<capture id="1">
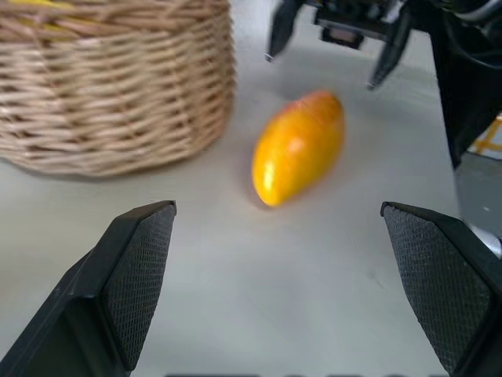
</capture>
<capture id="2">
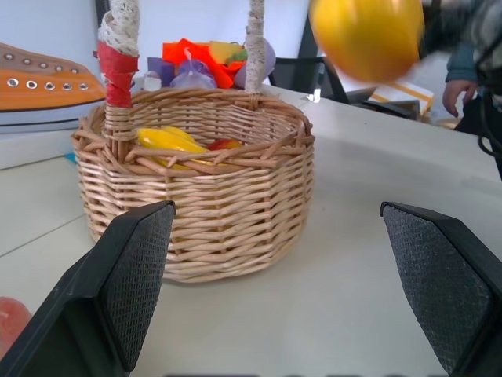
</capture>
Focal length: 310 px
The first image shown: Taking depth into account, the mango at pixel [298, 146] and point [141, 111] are 100 mm apart.
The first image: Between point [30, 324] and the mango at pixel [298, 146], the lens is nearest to point [30, 324].
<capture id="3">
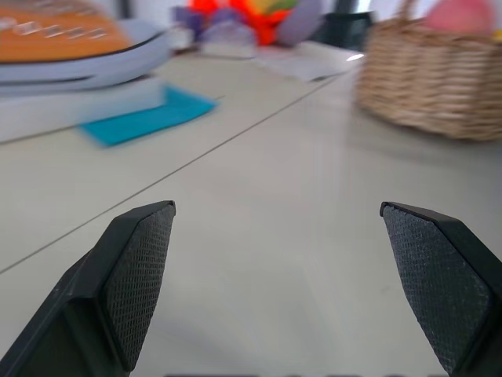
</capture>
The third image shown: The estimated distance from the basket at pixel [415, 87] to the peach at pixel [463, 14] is 75 mm.
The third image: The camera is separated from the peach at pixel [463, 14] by 299 mm.
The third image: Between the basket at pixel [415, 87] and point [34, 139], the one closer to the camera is point [34, 139].
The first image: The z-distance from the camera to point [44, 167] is 198 mm.
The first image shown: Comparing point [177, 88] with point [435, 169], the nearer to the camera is point [177, 88].
